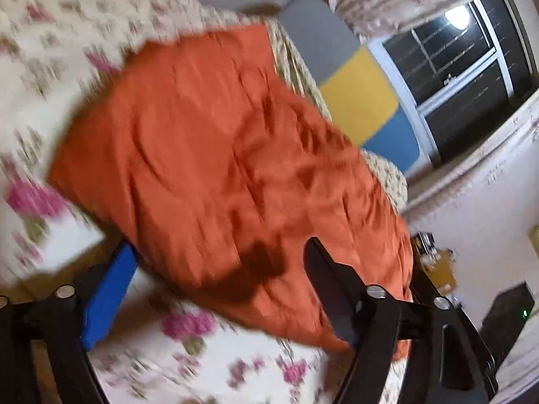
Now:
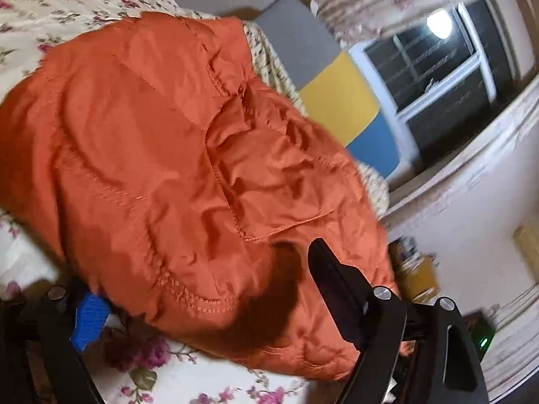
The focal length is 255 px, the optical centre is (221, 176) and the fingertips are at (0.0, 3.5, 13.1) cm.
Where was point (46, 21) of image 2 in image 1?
[87, 32]
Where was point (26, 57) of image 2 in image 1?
[79, 69]
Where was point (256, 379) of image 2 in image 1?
[283, 349]
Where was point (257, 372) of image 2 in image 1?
[283, 342]
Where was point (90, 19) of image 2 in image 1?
[126, 27]
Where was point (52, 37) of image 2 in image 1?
[96, 48]
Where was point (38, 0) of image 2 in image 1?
[74, 10]
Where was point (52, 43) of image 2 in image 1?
[98, 55]
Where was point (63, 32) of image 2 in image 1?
[105, 43]
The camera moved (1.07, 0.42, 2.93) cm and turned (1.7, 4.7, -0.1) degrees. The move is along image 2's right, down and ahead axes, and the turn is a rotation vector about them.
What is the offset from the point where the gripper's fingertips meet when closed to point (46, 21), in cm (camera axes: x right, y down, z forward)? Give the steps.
Same point in image 1: (87, 32)
Lens distortion: too large to triangulate
Depth by eye ≈ 14.8 cm
Right of the camera ≈ -14.9 cm
Down from the camera ≈ -13.2 cm
Offset = (right, down, depth) - fingertips = (-14.9, -13.2, 14.8) - (0.0, 3.5, 13.1) = (-14.9, -16.7, 1.7) cm
Between the fingers? no
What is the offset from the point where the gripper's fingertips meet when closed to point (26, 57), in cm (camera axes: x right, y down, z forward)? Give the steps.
Same point in image 1: (79, 69)
Lens distortion: too large to triangulate
Depth by eye ≈ 11.6 cm
Right of the camera ≈ -12.7 cm
Down from the camera ≈ -7.7 cm
Offset = (right, down, depth) - fingertips = (-12.7, -7.7, 11.6) - (0.0, 3.5, 13.1) = (-12.7, -11.2, -1.5) cm
Between the fingers? no
